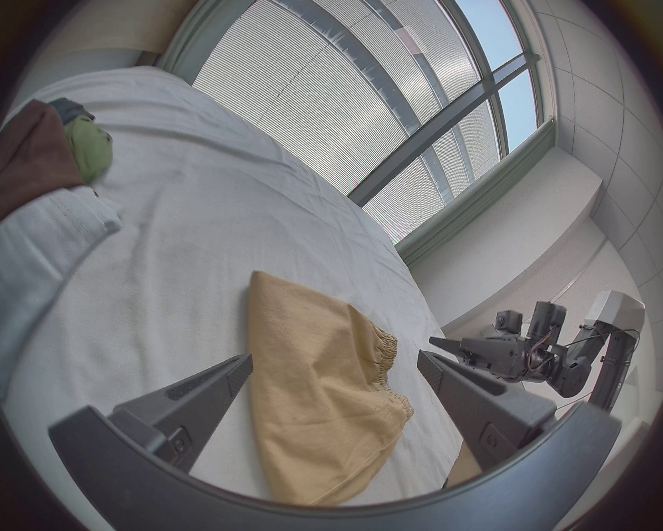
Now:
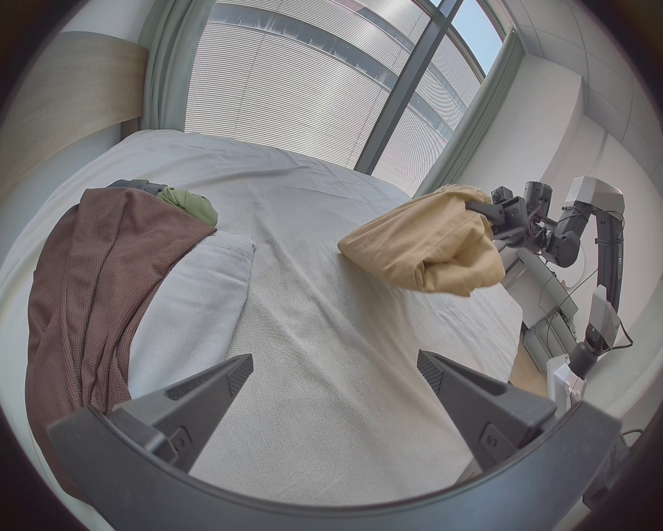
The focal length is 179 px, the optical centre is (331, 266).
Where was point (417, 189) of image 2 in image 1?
[401, 240]
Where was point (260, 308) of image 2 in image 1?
[61, 324]
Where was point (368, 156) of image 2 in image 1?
[365, 189]
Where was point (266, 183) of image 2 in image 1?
[218, 158]
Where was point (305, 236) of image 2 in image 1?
[206, 239]
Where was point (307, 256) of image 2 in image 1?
[183, 270]
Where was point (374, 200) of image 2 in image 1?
[348, 232]
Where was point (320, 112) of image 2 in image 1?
[333, 125]
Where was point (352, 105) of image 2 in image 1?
[369, 132]
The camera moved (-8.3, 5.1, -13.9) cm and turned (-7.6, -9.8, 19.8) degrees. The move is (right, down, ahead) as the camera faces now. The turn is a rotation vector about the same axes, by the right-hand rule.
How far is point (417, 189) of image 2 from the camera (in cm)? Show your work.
In image 1: (401, 240)
Lens distortion: too large to triangulate
Estimated depth ≈ 171.1 cm
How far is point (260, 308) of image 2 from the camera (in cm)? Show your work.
In image 1: (61, 324)
Lens distortion: too large to triangulate
Estimated depth ≈ 22.3 cm
